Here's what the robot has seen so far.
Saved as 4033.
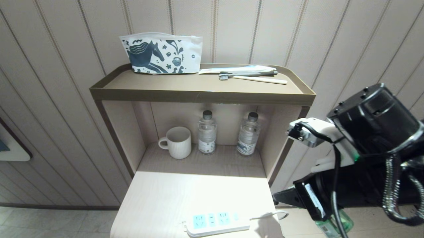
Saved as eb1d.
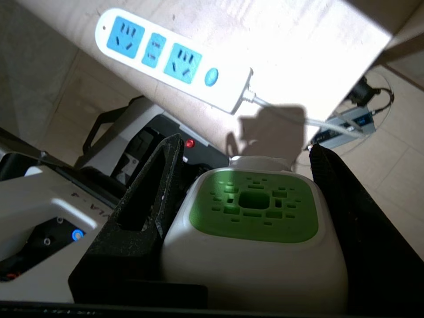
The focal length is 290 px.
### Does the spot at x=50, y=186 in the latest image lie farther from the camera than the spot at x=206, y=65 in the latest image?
Yes

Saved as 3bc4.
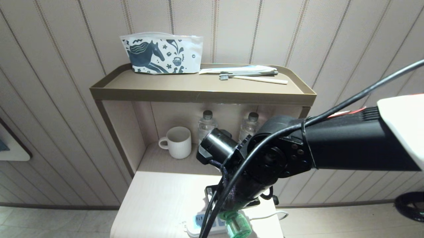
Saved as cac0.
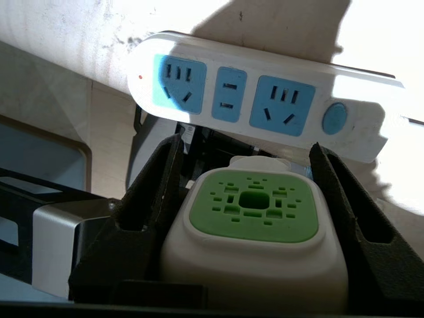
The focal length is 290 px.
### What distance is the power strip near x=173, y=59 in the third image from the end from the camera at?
Its depth is about 30.8 cm.

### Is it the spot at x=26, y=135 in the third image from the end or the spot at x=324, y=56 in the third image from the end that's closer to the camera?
It looks like the spot at x=324, y=56 in the third image from the end is nearer.

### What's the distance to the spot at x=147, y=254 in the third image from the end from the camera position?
Roughly 7.3 cm.

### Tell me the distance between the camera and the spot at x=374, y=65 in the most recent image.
It's roughly 19.6 cm from the lens.

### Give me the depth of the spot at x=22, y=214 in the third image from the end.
Roughly 31.1 cm from the viewpoint.

